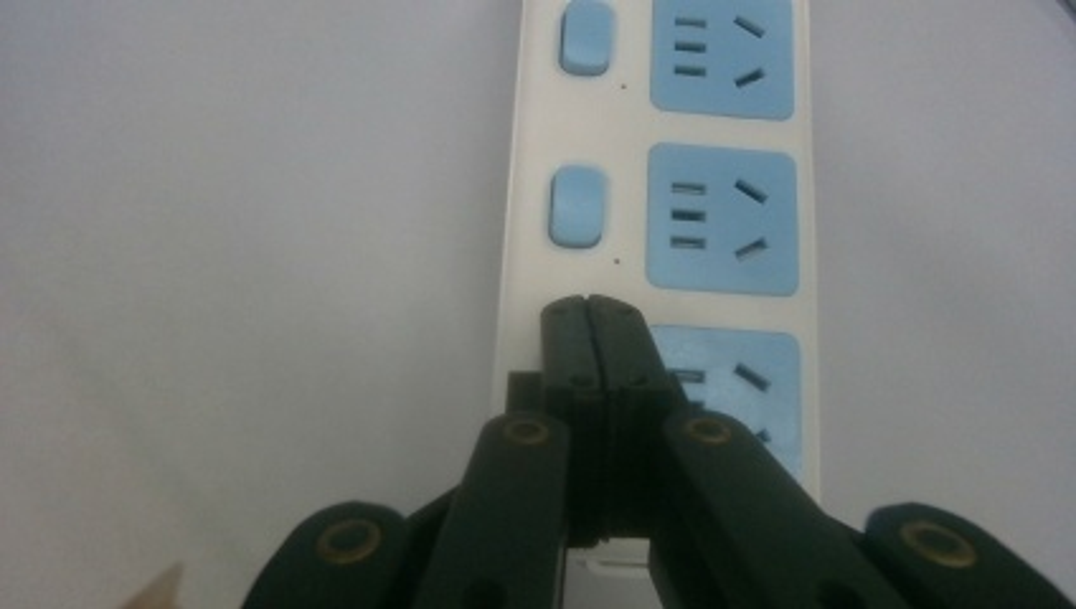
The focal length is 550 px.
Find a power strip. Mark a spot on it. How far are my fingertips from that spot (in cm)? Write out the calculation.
Where the fingertips would meet: pixel (580, 336), depth ≈ 11.2 cm
Power strip: pixel (658, 222), depth ≈ 12.3 cm
Ahead = object depth − fingertip depth = 12.3 − 11.2 = 1.1 cm
Right of the fingertips ≈ 1.8 cm
Down from the fingertips ≈ -2.5 cm
Distance = √(ahead² + right² + down²) = √(1.1² + 1.8² + (-2.5)²) = 3.3 cm
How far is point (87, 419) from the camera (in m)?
0.138
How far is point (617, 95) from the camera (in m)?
0.129
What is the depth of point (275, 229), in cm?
14.8
